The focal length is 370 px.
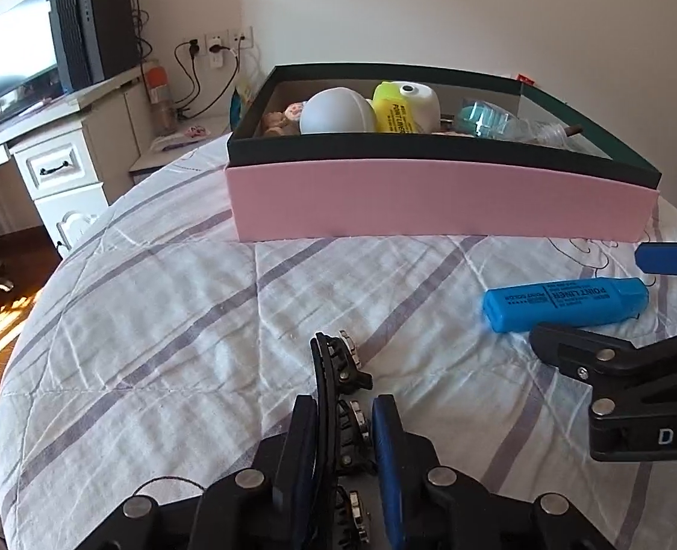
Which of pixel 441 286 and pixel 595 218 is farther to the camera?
pixel 595 218

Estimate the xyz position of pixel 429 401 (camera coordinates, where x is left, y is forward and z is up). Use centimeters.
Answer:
(-3.3, 12.6, -4.5)

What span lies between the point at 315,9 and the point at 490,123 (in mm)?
1164

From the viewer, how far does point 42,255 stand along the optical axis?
143.1cm

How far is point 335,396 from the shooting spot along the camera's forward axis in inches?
4.64

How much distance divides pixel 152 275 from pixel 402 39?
4.397 ft

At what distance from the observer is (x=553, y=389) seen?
12.7cm

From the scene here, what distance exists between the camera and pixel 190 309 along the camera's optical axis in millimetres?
160

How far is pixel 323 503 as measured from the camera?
3.51 inches

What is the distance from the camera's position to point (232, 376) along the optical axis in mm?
133

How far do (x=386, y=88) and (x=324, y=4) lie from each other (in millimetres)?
1163

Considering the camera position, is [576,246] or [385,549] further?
[576,246]

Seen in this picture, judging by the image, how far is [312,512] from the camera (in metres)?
0.085

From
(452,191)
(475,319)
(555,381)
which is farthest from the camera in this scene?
(452,191)

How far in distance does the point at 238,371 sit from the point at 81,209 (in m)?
1.094

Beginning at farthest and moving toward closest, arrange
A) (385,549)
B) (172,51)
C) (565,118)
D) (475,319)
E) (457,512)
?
(172,51) > (565,118) > (475,319) > (385,549) > (457,512)

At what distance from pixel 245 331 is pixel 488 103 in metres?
0.259

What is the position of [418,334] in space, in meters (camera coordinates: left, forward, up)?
(-0.033, 0.150, -0.024)

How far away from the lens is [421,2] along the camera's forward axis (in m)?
1.051

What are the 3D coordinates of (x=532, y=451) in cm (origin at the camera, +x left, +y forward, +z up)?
(-6.9, 10.7, -6.1)

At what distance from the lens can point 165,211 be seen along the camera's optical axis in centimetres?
22.6

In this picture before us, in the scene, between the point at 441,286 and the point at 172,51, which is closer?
the point at 441,286

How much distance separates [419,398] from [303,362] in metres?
0.046
